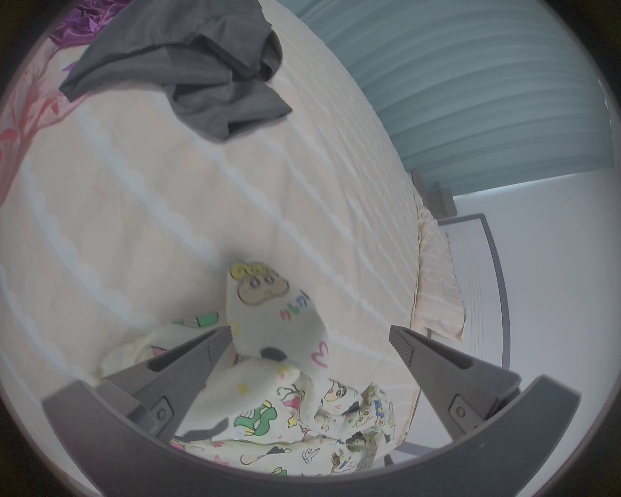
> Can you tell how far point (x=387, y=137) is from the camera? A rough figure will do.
Estimated at 75 centimetres.
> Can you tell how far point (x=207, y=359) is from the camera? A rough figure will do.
Estimated at 7 centimetres.
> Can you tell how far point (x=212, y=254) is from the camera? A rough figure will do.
Estimated at 13 centimetres.
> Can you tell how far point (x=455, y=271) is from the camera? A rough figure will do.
Estimated at 83 centimetres.
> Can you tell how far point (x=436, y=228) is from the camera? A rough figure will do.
Estimated at 79 centimetres.
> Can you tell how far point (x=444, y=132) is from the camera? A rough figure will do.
Estimated at 82 centimetres.
